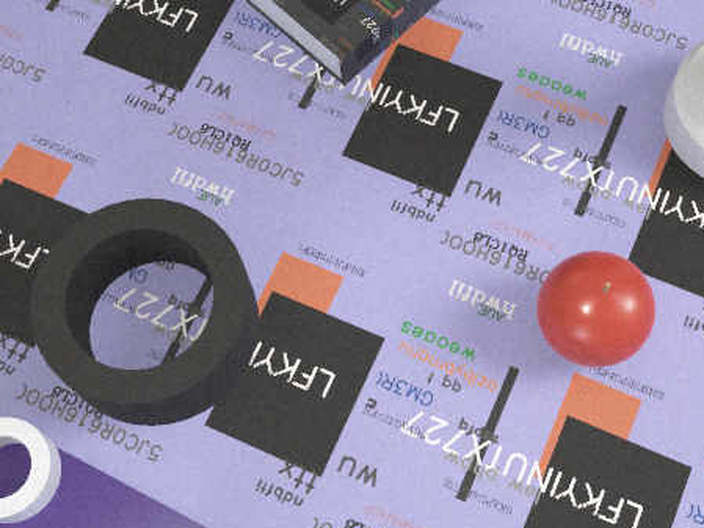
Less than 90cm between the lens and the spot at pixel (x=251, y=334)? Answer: yes
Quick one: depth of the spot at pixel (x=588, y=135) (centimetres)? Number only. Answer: 64
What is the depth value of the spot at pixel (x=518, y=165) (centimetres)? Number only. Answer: 63
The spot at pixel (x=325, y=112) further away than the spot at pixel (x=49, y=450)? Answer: yes
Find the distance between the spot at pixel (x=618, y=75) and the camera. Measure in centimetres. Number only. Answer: 65
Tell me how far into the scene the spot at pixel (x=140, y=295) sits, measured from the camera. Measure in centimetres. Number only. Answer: 62
